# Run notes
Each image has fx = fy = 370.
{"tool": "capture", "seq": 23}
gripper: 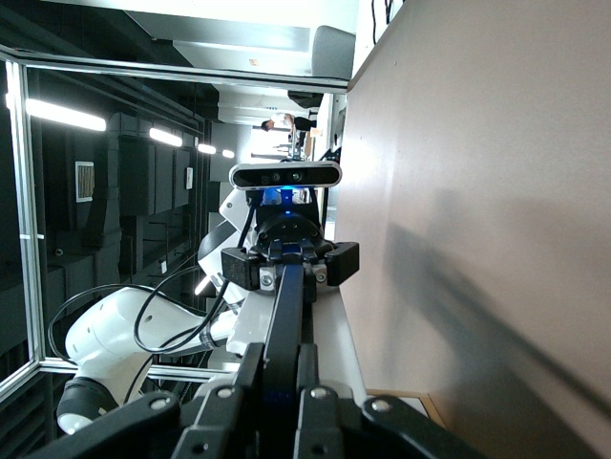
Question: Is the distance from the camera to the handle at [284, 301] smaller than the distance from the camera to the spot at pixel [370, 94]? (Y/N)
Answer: Y

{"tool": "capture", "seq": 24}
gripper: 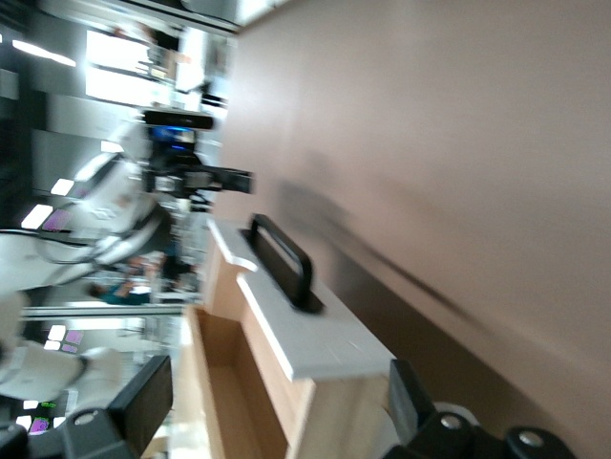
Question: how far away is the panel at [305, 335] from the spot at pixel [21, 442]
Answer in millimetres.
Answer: 168 mm

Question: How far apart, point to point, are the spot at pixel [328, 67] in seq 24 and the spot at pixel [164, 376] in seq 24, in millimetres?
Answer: 589 mm

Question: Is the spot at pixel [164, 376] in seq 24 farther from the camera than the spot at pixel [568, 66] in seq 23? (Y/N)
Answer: N

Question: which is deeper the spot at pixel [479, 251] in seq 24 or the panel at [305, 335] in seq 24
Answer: The spot at pixel [479, 251] in seq 24

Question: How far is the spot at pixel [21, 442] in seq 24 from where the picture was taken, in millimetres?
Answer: 98 mm

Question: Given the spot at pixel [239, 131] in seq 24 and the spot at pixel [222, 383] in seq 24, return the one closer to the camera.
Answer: The spot at pixel [222, 383] in seq 24

